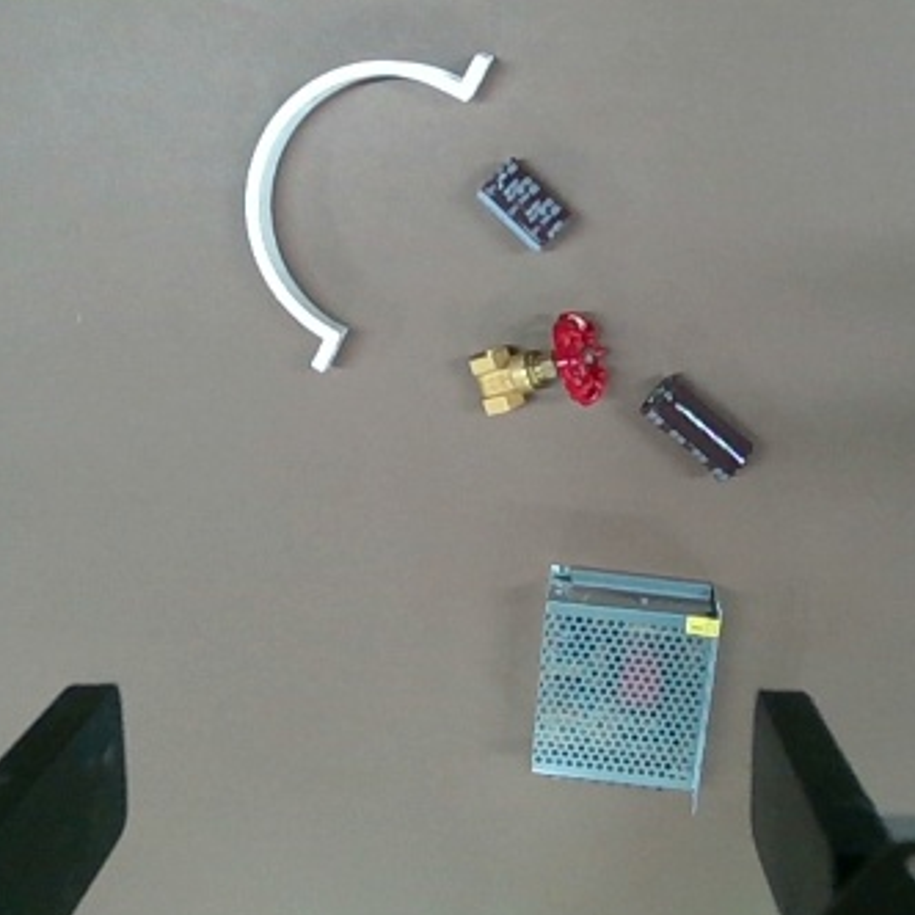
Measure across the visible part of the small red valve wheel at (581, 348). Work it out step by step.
Real size ≈ 4.8 cm
Endpoints: (581, 315), (581, 403)
Apparent size = 403 − 315 = 88 px
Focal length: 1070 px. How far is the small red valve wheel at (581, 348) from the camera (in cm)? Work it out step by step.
Depth = focal length × real size / apparent size = 1070 × 4.8 / 88 = 58.4 cm
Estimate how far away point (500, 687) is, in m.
0.66
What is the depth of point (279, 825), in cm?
69.0
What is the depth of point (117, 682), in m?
0.68
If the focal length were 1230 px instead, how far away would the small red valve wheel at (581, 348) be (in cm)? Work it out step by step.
Depth = focal length × real size / apparent size = 1230 × 4.8 / 88 = 67.1 cm
